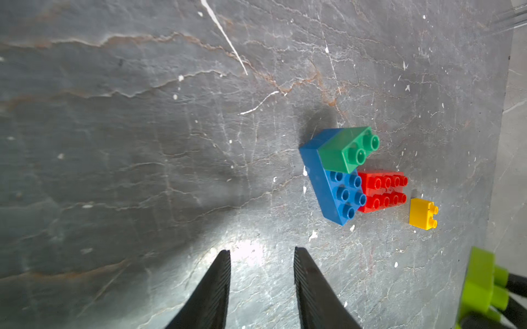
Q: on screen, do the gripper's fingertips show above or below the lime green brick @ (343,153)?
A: below
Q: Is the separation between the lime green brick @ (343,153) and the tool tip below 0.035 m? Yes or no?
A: no
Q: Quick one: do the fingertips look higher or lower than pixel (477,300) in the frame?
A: higher
